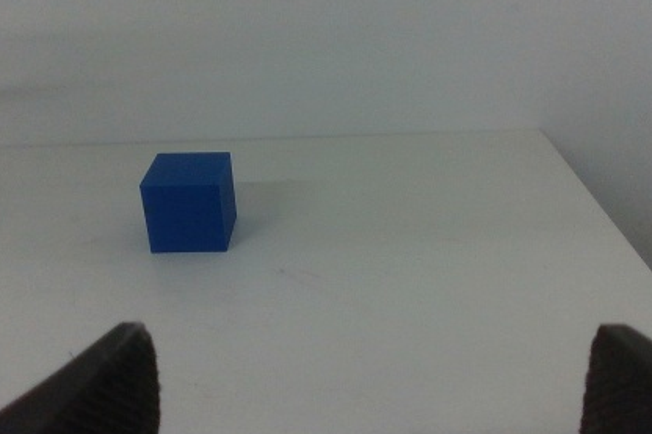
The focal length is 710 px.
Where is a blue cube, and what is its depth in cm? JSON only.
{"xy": [188, 196], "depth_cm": 45.6}
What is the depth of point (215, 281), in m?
0.444
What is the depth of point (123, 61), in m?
0.626
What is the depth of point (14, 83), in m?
0.635
